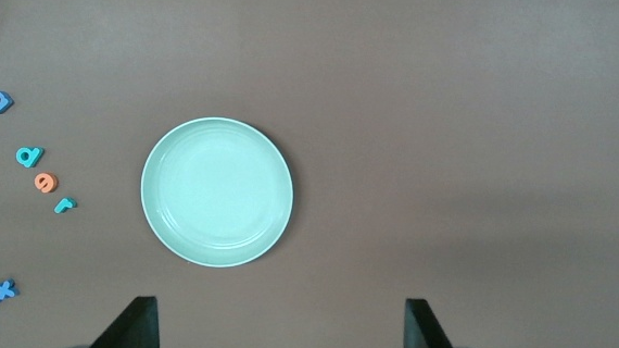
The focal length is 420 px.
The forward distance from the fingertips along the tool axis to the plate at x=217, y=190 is 15.8in.
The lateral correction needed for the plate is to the left.
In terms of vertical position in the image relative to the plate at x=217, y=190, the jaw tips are further down.
